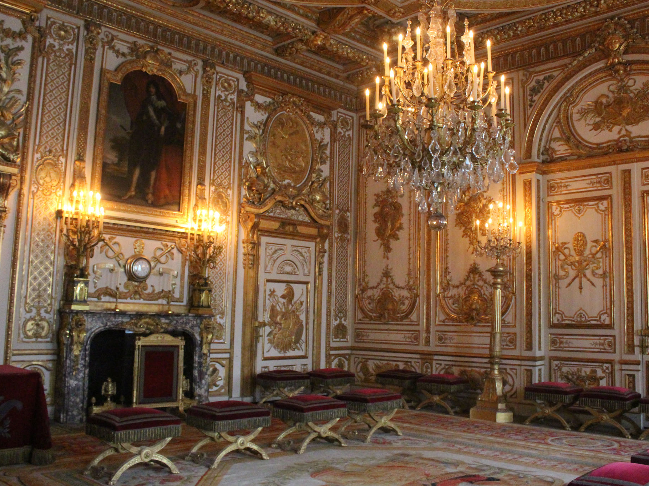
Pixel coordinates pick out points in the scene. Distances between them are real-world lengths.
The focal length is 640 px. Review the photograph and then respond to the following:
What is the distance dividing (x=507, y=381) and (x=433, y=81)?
15.3ft

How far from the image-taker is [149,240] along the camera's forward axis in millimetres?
8109

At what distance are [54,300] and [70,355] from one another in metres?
0.67

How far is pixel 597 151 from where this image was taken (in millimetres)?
8176

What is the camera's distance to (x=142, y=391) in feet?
24.7

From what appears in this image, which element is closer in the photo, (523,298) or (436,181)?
(436,181)

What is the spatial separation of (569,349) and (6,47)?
7604mm

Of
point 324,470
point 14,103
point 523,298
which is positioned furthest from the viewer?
point 523,298

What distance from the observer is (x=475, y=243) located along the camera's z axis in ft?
29.6

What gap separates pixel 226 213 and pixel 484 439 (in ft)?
14.8

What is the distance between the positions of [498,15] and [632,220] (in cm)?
328

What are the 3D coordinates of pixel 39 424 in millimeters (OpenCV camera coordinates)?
(-2343, 1492, 5371)

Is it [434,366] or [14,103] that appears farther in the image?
[434,366]

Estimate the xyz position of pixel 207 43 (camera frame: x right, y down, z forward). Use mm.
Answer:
(-1621, -2767, 8853)

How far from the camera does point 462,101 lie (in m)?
5.79

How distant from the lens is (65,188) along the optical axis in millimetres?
7485

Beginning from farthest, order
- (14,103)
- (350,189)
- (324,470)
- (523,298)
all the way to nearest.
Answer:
1. (350,189)
2. (523,298)
3. (14,103)
4. (324,470)

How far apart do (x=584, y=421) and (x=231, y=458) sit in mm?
4480

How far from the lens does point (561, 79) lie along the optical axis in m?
8.41

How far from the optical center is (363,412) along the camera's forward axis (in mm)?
6509

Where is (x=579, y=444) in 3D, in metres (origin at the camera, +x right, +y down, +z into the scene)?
(2.59, 2.06, 6.41)

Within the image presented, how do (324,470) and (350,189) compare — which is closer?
(324,470)

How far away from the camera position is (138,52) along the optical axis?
8185mm
